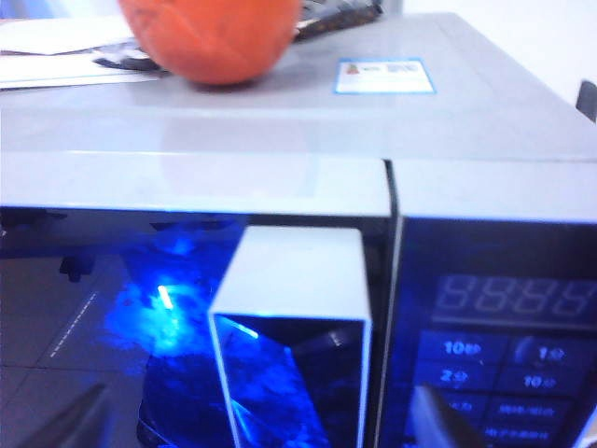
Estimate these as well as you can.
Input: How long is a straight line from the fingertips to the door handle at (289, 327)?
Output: Approximately 0.6in.
